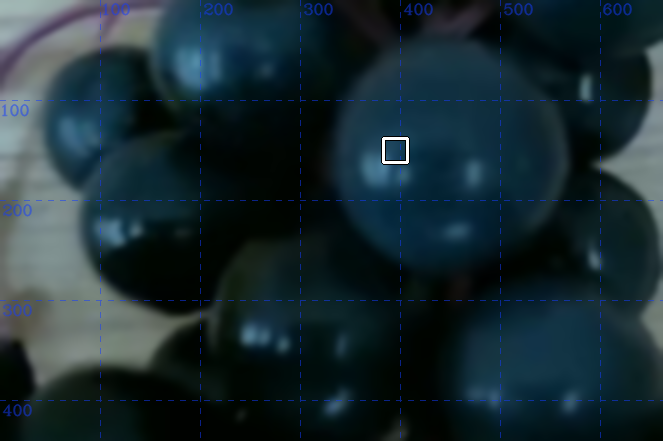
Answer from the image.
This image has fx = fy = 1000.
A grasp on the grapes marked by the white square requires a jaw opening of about 2 cm.
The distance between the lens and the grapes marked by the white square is 8 cm.
